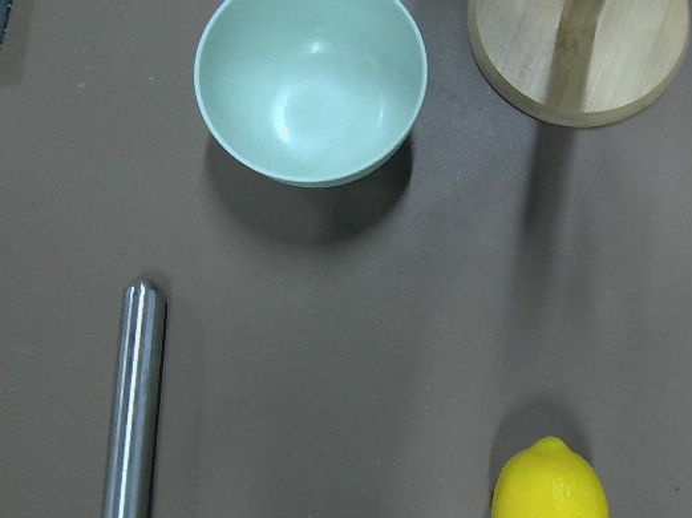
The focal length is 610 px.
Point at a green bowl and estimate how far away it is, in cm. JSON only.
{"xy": [311, 85], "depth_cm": 40.4}
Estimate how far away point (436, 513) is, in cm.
37.5
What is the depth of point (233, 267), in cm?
39.4
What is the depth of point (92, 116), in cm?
40.6
